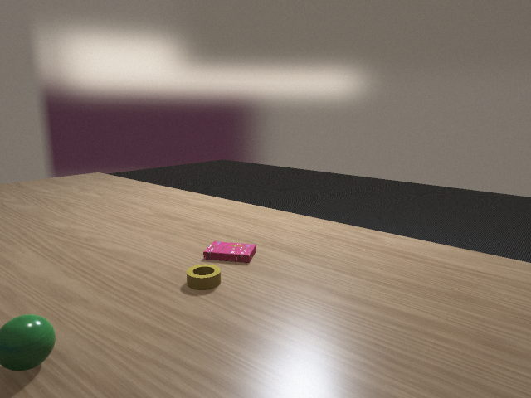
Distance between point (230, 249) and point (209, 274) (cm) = 9
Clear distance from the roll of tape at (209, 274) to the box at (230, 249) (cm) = 6
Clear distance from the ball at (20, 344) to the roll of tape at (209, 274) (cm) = 19
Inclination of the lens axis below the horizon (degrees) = 13
